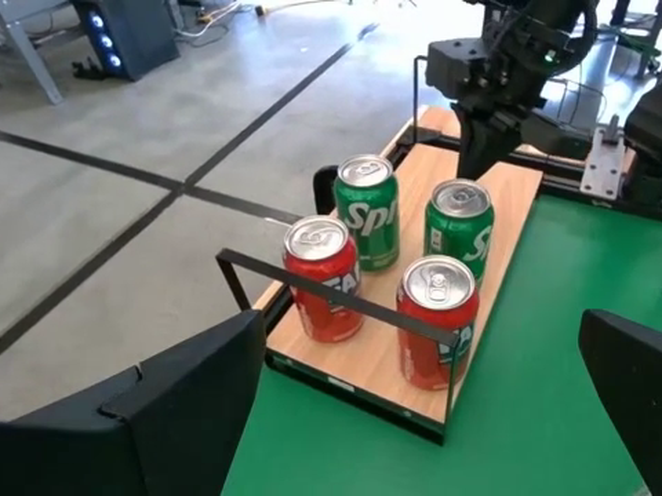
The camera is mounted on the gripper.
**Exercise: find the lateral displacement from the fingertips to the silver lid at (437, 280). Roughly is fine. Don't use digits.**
Three centimetres to the right.

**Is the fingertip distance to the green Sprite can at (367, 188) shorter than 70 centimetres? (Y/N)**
Y.

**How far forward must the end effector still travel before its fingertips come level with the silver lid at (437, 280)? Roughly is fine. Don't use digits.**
Twenty-three centimetres.

